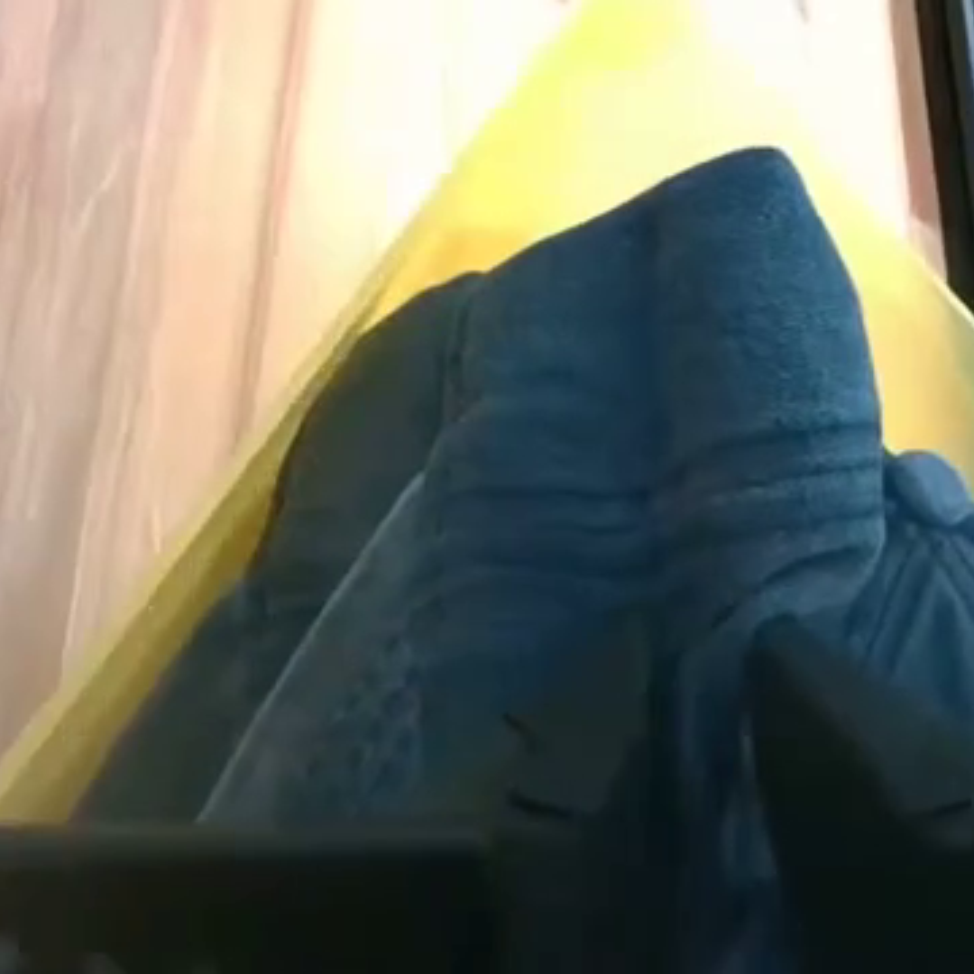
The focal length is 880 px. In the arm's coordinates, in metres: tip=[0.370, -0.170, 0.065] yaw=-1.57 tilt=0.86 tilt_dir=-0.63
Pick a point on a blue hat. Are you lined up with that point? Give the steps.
Blue hat: pixel (680, 461)
Going straight down, the gripper lands at: (443, 683)
Offset right in the picture ≈ -0.009 m, ignoring height (the point only appears right of the landing spot because of the viewpoint)
Offset up in the picture ≈ 0.020 m
Picture right, in the arm's axes = (cos(yaw), sin(yaw)) = (cos(-1.57), sin(-1.57)) = (0.001, -1.000)
Picture up, in the arm's axes = (-sin(yaw), cos(yaw)) = (1.000, 0.001)
Move = offset right × picture right + offset up × picture up = -0.009 × (0.001, -1.000) + 0.020 × (1.000, 0.001) = (0.020, 0.009) m
Goal = tip + move = (0.370, -0.170) + (0.020, 0.009) = (0.390, -0.161) m
Distance to move = √(0.020² + 0.009²) = 0.022 m
Lined up (within 0.02 m)? 0.022 ≥ 0.02, so no
